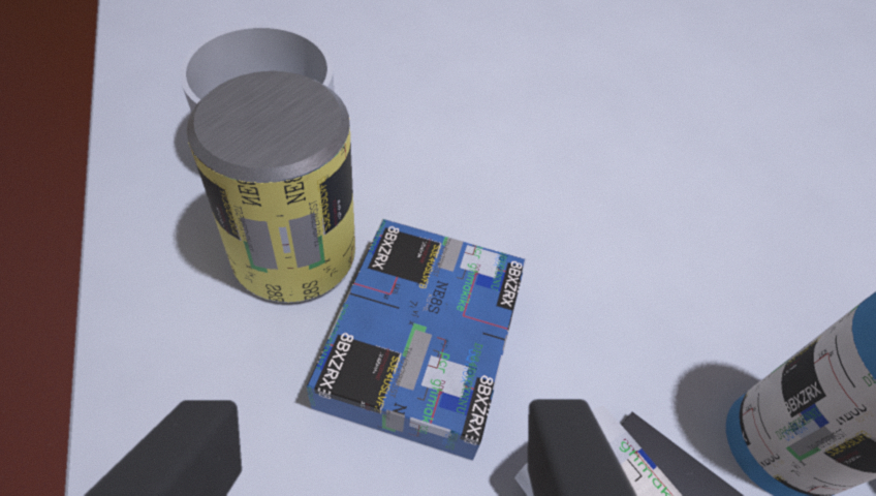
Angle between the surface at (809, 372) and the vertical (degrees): 0
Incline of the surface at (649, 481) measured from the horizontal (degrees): 22
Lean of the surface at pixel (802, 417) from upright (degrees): 0
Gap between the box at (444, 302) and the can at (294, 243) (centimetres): 1.2
